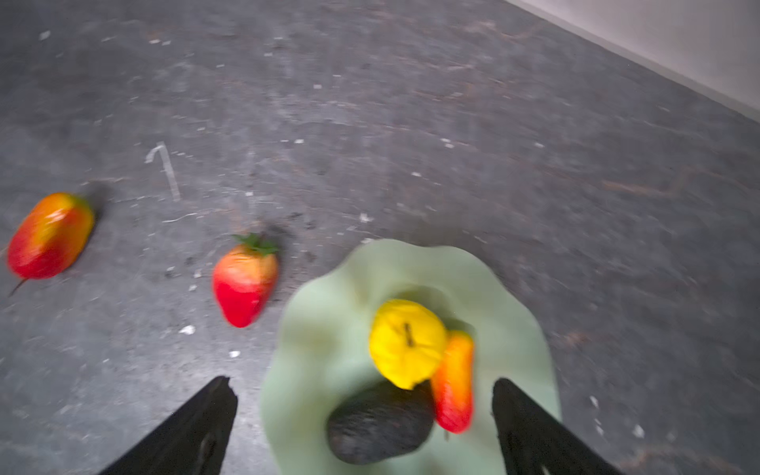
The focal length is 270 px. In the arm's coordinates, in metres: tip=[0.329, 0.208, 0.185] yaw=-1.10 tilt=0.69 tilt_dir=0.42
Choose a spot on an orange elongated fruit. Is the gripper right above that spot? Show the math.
Orange elongated fruit: pixel (452, 378)
Going straight down, the gripper lands at: (365, 336)
Gap right in the image ≈ 0.070 m
Gap up in the image ≈ -0.026 m
Image right, in the arm's axes = (cos(yaw), sin(yaw)) = (cos(-1.10), sin(-1.10)) = (0.454, -0.891)
Image up, in the arm's axes = (-sin(yaw), cos(yaw)) = (0.891, 0.454)
Move = gap right * image right + gap up * image up = 0.070 * (0.454, -0.891) + (-0.026) * (0.891, 0.454) = (0.009, -0.074) m
New position = tip + move = (0.329, 0.208) + (0.009, -0.074) = (0.338, 0.134) m
Distance to move = sqrt(0.009^2 + (-0.074)^2) = 0.075 m
Lined up (within 0.02 m)? 0.075 >= 0.02, so no
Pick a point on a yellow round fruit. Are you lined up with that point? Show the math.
Yellow round fruit: pixel (407, 335)
Going straight down, the gripper lands at: (365, 336)
Gap right in the image ≈ 0.031 m
Gap up in the image ≈ 0.006 m
Image right, in the arm's axes = (cos(yaw), sin(yaw)) = (cos(-1.10), sin(-1.10)) = (0.454, -0.891)
Image up, in the arm's axes = (-sin(yaw), cos(yaw)) = (0.891, 0.454)
Move = gap right * image right + gap up * image up = 0.031 * (0.454, -0.891) + 0.006 * (0.891, 0.454) = (0.019, -0.025) m
New position = tip + move = (0.329, 0.208) + (0.019, -0.025) = (0.348, 0.183) m
Distance to move = sqrt(0.019^2 + (-0.025)^2) = 0.031 m
Lined up (within 0.02 m)? 0.031 >= 0.02, so no
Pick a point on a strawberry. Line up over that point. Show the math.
Strawberry: pixel (244, 279)
Going straight down, the gripper lands at: (365, 336)
Gap right in the image ≈ -0.106 m
Gap up in the image ≈ 0.046 m
Image right, in the arm's axes = (cos(yaw), sin(yaw)) = (cos(-1.10), sin(-1.10)) = (0.454, -0.891)
Image up, in the arm's axes = (-sin(yaw), cos(yaw)) = (0.891, 0.454)
Move = gap right * image right + gap up * image up = -0.106 * (0.454, -0.891) + 0.046 * (0.891, 0.454) = (-0.007, 0.115) m
New position = tip + move = (0.329, 0.208) + (-0.007, 0.115) = (0.322, 0.323) m
Distance to move = sqrt((-0.007)^2 + 0.115^2) = 0.115 m
Already lined up (within 0.02 m)? 0.115 >= 0.02, so no
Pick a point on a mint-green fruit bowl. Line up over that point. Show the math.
Mint-green fruit bowl: pixel (323, 368)
Going straight down, the gripper lands at: (365, 336)
Gap right in the image ≈ -0.037 m
Gap up in the image ≈ -0.025 m
Image right, in the arm's axes = (cos(yaw), sin(yaw)) = (cos(-1.10), sin(-1.10)) = (0.454, -0.891)
Image up, in the arm's axes = (-sin(yaw), cos(yaw)) = (0.891, 0.454)
Move = gap right * image right + gap up * image up = -0.037 * (0.454, -0.891) + (-0.025) * (0.891, 0.454) = (-0.039, 0.022) m
New position = tip + move = (0.329, 0.208) + (-0.039, 0.022) = (0.290, 0.230) m
Distance to move = sqrt((-0.039)^2 + 0.022^2) = 0.045 m
Already lined up (within 0.02 m)? 0.045 >= 0.02, so no
